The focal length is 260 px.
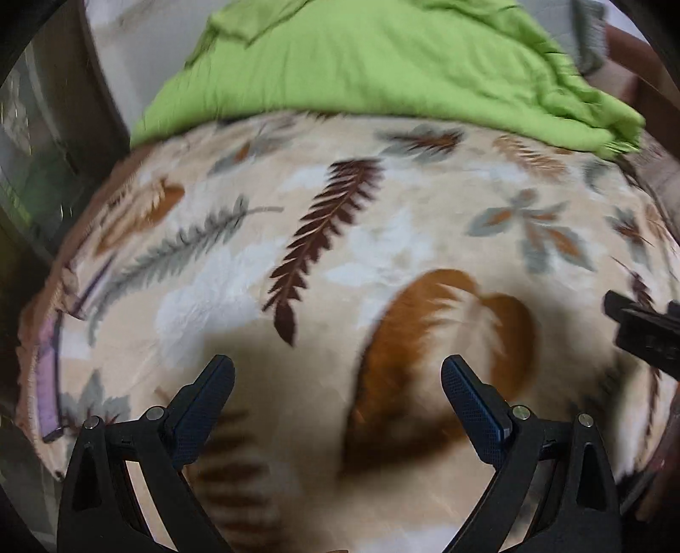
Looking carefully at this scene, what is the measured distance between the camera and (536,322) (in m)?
0.147

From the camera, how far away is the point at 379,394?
13.3cm

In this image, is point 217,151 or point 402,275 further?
point 217,151

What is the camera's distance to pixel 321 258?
0.197 m

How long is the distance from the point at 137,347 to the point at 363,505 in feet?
0.635

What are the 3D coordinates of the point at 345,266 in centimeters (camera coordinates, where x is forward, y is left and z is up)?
(19.2, -0.5, 1.3)

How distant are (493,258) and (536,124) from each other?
39.8 cm

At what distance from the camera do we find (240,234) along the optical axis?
0.214m

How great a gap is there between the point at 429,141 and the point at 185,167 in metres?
0.359

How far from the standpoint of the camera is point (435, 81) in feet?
1.158

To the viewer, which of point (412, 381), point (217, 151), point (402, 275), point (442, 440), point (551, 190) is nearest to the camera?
point (442, 440)

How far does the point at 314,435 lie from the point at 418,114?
1.516 ft

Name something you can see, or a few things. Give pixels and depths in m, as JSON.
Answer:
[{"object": "leaf-print blanket", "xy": [383, 238], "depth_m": 0.208}, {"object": "green quilt", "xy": [383, 63], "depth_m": 0.339}]

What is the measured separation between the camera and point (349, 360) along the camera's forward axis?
147 millimetres

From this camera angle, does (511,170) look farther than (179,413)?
Yes

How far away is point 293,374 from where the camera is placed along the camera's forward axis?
14.3 cm

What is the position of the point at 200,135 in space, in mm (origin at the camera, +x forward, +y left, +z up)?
(388, 262, 280)

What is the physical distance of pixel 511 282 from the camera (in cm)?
17.2
